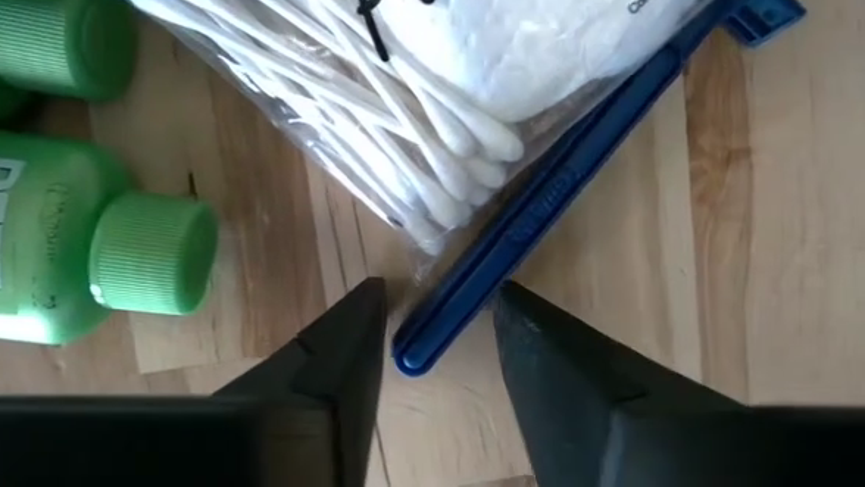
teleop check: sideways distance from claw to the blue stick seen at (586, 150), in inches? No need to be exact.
Right 1 inch

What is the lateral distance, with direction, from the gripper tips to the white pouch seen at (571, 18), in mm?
Right 18 millimeters

